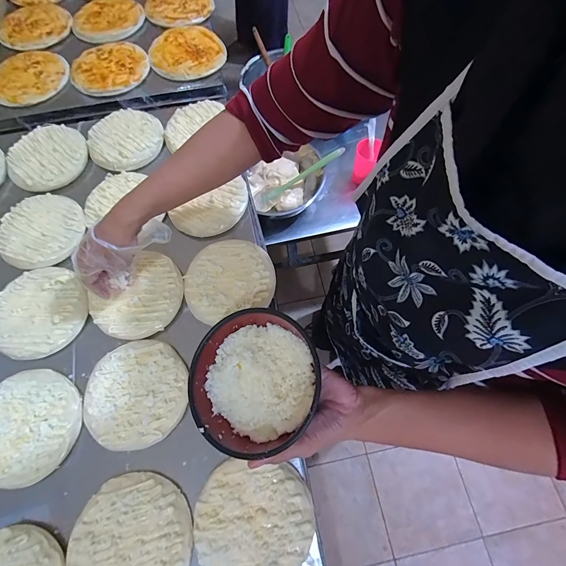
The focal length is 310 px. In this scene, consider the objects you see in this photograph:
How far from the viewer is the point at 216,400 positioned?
1.157 ft

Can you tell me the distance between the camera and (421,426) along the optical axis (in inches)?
12.58

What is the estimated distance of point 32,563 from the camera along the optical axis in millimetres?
375

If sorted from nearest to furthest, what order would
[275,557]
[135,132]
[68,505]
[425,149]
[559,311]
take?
[559,311]
[425,149]
[275,557]
[68,505]
[135,132]

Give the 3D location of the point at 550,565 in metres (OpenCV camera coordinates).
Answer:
(0.866, 0.914, 1.043)

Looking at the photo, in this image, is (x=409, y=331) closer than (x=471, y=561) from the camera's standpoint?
Yes

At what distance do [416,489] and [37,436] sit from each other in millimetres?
1139

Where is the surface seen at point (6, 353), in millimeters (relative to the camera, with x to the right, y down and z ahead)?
(-423, 107, 471)

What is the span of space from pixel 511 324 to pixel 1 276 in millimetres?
707

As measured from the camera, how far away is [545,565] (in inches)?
40.96

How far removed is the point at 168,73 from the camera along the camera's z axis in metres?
0.781

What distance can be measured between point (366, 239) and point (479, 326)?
0.443 ft

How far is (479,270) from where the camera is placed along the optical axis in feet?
0.667

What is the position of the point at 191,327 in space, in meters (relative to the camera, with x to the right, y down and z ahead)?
(-0.216, 0.105, 0.735)

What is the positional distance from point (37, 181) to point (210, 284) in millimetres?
403

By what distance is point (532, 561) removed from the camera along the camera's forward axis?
1.042 metres

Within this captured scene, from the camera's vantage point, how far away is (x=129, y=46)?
0.797 m

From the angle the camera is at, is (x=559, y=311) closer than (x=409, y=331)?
Yes

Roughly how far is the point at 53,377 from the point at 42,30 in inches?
39.50

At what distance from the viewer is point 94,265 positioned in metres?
0.400

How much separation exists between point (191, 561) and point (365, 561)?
91.4cm

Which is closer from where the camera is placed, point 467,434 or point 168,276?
point 467,434

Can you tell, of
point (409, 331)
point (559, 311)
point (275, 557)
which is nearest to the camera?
point (559, 311)
